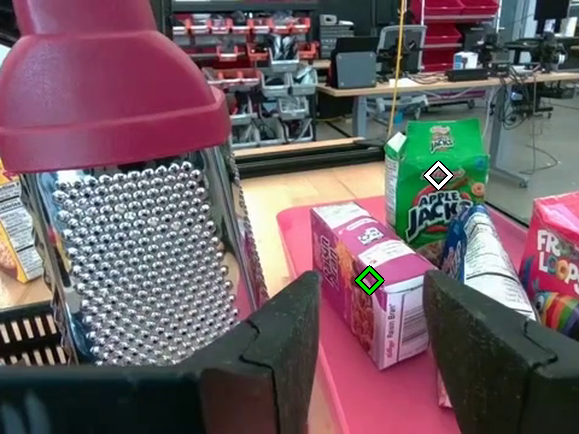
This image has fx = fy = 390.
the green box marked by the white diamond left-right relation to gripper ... Right.
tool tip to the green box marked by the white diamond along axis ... 213 mm.
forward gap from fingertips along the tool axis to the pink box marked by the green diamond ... 121 mm.
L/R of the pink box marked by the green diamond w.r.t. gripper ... Right.
